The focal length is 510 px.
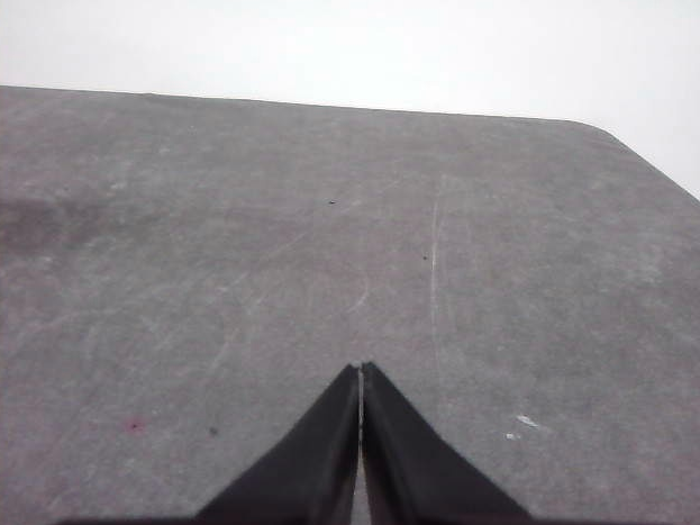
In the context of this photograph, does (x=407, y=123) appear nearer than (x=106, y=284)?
No

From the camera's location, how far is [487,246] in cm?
40.8

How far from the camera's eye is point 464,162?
0.557 m

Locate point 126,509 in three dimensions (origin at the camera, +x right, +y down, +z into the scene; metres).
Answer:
(-0.091, 0.101, 0.211)

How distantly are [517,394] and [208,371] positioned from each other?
0.169m

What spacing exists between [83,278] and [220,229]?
103 millimetres

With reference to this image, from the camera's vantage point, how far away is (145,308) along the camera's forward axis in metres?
0.316

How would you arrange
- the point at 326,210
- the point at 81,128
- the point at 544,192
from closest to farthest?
the point at 326,210 → the point at 544,192 → the point at 81,128

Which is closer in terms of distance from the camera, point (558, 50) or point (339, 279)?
point (339, 279)

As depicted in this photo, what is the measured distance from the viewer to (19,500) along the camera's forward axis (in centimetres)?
21.0

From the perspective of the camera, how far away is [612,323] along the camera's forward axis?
336 millimetres

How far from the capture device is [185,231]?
396 millimetres

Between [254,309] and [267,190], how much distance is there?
6.81 inches

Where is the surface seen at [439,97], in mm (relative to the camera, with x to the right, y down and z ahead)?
(123, -226, 691)

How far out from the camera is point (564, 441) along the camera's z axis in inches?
10.01

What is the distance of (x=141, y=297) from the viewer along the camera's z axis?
0.325 m

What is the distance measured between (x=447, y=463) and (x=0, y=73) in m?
0.804

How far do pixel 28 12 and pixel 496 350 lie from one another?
0.686 m

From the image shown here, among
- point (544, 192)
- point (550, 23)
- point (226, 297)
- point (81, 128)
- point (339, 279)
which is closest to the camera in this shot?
point (226, 297)

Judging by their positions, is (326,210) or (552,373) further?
(326,210)

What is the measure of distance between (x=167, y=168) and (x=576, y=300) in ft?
1.241

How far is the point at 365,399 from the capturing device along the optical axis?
10.6cm

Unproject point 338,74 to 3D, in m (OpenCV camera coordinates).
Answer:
(-0.015, -0.250, 0.676)
